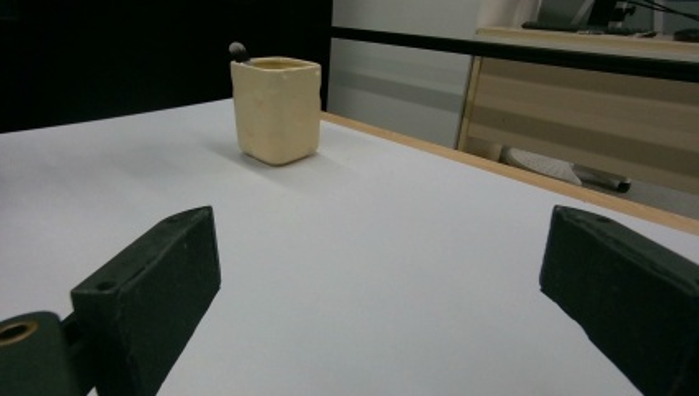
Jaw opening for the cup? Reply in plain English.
The cup has a width of 9.8 cm.
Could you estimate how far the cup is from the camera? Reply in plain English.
The estimated depth of the cup from the camera is 37.0 cm.
